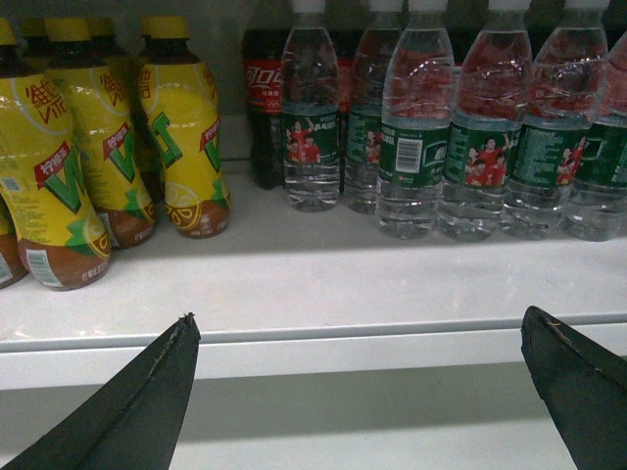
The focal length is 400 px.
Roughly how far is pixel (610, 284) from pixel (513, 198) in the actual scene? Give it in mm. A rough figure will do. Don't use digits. One hundred fourteen millimetres
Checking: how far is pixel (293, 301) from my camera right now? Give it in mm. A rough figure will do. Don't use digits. Three hundred twenty-eight millimetres
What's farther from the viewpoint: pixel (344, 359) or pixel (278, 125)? Pixel (278, 125)
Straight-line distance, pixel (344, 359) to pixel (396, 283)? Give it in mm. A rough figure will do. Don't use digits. Eighty-six millimetres
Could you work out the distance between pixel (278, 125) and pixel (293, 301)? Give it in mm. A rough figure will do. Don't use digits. Two hundred thirty-one millimetres
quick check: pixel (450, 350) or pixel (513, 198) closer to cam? Pixel (450, 350)
